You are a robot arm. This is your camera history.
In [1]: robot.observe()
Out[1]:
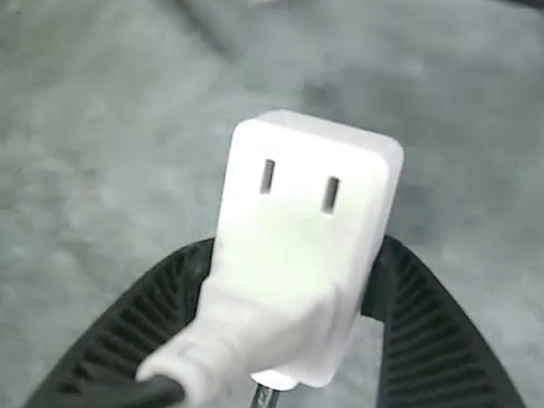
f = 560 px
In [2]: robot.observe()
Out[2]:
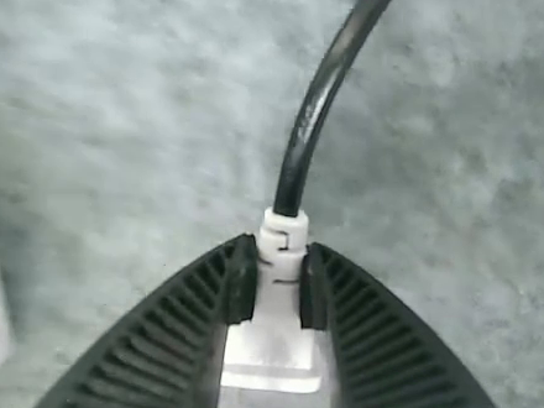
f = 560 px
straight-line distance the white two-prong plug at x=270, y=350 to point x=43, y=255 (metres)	0.074
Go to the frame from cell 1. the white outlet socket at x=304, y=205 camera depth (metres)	0.108
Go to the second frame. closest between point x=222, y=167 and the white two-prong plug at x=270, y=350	white two-prong plug at x=270, y=350
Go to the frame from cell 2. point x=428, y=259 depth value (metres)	0.150
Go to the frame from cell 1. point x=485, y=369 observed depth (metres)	0.087
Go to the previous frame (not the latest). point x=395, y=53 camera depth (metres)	0.123
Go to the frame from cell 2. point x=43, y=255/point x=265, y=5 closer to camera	point x=265, y=5
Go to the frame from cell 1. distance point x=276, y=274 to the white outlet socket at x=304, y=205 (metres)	0.016
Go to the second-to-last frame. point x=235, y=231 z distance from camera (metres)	0.114
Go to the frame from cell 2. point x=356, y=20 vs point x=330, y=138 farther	point x=330, y=138
